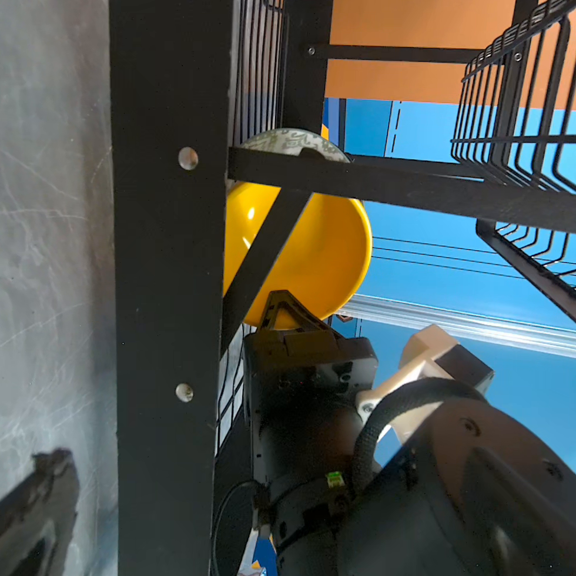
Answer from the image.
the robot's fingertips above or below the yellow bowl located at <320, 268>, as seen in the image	below
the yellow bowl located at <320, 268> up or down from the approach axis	down
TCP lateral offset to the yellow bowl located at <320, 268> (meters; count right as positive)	0.037
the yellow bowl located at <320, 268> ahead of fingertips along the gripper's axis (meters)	0.188
